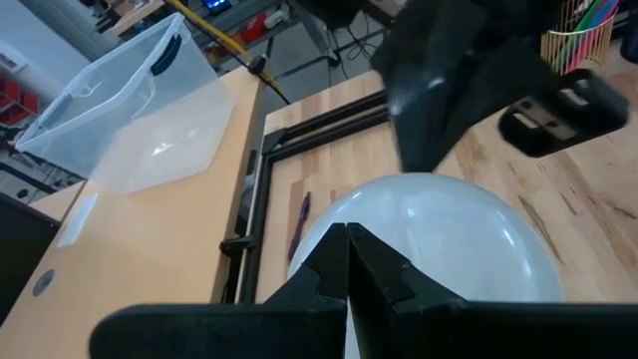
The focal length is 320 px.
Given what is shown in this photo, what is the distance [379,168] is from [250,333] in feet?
1.730

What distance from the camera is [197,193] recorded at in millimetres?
754

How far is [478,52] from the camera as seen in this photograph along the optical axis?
6.99 inches

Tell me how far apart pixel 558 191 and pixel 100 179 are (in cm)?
98.9

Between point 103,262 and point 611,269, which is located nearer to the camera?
point 611,269

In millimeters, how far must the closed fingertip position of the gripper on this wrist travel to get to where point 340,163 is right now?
496

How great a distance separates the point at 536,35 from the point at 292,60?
226.0cm

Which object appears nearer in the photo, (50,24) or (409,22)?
(409,22)

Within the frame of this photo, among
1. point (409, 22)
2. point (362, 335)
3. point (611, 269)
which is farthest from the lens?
point (611, 269)

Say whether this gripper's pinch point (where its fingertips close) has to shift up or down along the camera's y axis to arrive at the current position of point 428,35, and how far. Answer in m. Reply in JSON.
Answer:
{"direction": "up", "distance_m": 0.097}

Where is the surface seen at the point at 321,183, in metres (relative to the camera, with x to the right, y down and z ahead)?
(-0.001, 0.003, 0.595)

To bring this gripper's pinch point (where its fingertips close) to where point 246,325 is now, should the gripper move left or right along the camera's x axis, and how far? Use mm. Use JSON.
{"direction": "left", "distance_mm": 18}

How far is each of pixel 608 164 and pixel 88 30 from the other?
18.685 feet

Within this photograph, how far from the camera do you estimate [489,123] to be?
0.499 meters

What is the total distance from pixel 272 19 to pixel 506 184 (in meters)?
2.170

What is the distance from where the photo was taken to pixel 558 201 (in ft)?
1.282

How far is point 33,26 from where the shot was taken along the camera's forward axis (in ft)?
13.966

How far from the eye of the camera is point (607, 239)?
0.346m

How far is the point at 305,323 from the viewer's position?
1.38 inches

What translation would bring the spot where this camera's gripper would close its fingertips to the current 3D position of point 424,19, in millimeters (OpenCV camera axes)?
(45, -106, 62)

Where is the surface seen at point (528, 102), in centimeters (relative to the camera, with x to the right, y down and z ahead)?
(13.0, -5.0, 20.1)

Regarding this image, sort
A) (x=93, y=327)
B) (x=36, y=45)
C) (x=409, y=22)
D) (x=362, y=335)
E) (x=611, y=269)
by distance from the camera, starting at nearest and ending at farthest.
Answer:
1. (x=362, y=335)
2. (x=409, y=22)
3. (x=611, y=269)
4. (x=93, y=327)
5. (x=36, y=45)

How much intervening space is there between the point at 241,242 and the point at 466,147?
40.1cm

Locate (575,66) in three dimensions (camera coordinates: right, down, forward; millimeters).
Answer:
(355, -162, 446)

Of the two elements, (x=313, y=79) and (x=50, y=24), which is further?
(x=50, y=24)

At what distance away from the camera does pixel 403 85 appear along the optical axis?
17.1 cm

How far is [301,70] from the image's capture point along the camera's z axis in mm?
2121
